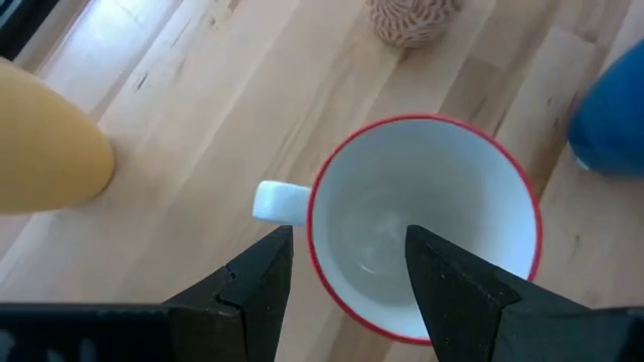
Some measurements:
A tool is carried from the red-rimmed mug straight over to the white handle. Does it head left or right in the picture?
Left.

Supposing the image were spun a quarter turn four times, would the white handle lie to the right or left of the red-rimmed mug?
Left.

